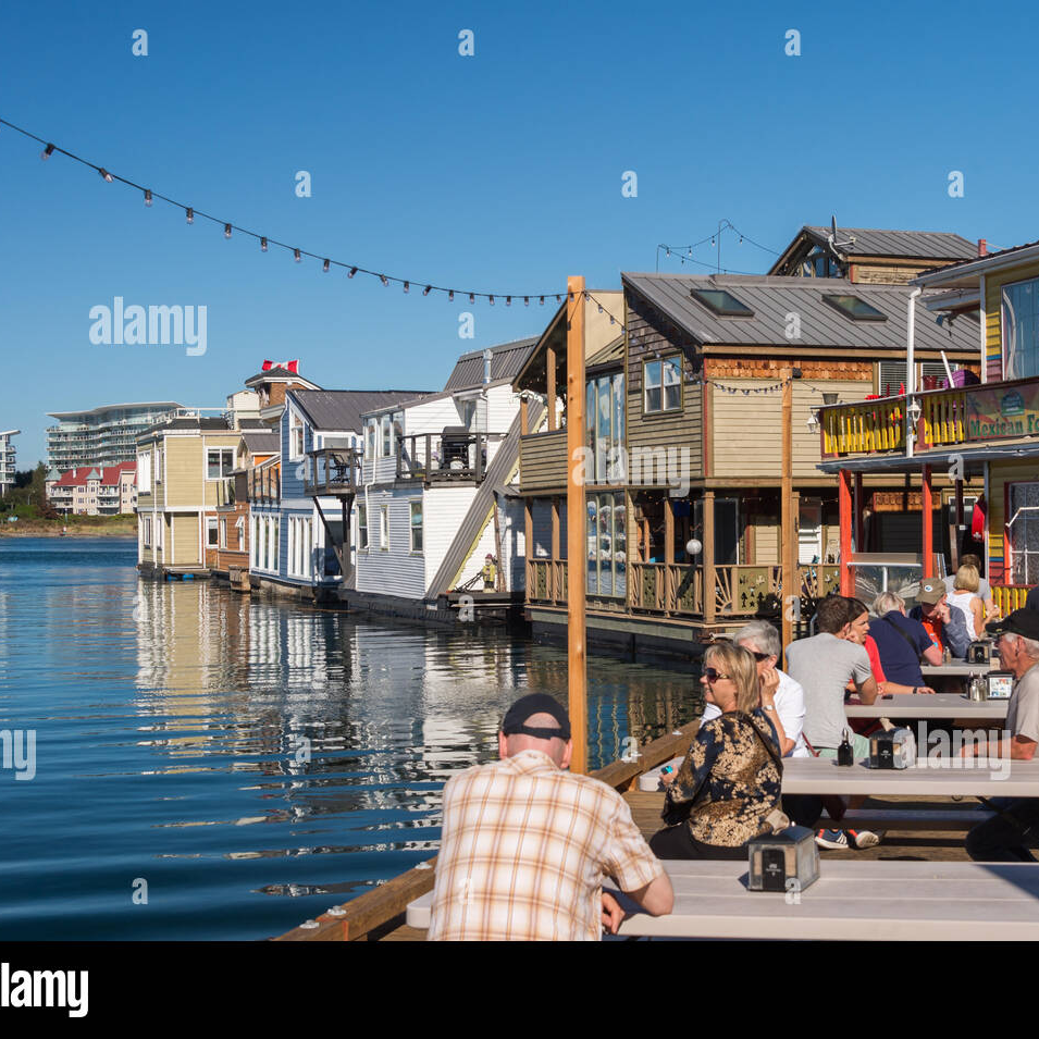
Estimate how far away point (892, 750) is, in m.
8.59
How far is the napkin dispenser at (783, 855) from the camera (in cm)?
585.9
